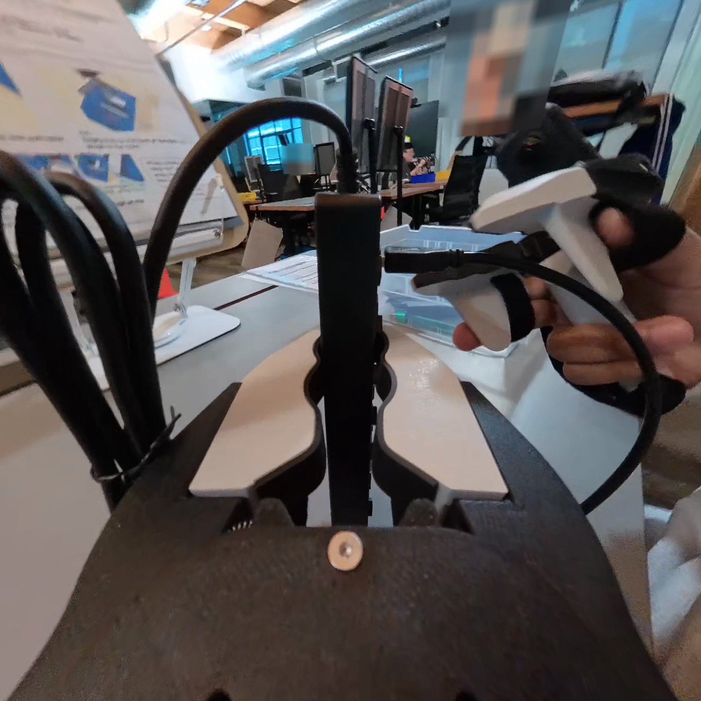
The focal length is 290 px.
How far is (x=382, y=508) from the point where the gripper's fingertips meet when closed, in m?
0.131

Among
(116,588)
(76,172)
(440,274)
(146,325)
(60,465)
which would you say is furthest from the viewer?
(76,172)

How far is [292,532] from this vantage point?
0.173ft

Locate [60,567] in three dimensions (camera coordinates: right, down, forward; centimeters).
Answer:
(-18.2, 13.6, 18.5)

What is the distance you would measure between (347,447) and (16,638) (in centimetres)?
21.2

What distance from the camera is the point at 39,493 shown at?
0.763ft

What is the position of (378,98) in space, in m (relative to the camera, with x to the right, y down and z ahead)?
(0.109, -1.000, 1.165)

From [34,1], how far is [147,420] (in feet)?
1.742

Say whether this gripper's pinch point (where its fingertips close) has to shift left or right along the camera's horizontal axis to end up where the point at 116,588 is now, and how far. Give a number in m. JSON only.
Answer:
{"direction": "left", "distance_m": 0.037}

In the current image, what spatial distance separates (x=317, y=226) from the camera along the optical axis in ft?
0.294

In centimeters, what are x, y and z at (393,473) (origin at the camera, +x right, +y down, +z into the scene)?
(1.0, 3.0, 7.1)

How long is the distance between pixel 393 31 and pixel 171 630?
6.700 metres

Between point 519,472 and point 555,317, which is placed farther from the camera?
point 555,317

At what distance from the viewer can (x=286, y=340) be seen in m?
0.419

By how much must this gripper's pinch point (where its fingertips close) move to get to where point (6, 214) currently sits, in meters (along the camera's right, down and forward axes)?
(-0.305, -0.113, 0.118)

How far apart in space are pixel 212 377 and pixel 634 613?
38.4cm

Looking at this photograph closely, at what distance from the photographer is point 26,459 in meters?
0.264

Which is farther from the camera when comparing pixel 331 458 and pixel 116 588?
pixel 331 458

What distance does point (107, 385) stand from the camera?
35.1cm

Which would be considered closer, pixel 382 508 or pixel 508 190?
pixel 508 190

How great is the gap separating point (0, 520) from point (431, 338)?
16.85 inches

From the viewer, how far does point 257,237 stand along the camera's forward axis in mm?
2660

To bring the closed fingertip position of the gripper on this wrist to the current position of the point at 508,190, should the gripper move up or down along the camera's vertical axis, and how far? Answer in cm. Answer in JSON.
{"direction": "up", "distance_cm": 5.8}

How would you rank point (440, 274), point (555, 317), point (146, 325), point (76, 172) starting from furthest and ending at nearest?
point (76, 172)
point (555, 317)
point (440, 274)
point (146, 325)

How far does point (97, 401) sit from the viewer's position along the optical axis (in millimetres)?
73

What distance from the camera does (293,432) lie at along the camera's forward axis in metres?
0.077

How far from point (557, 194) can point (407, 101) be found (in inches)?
62.66
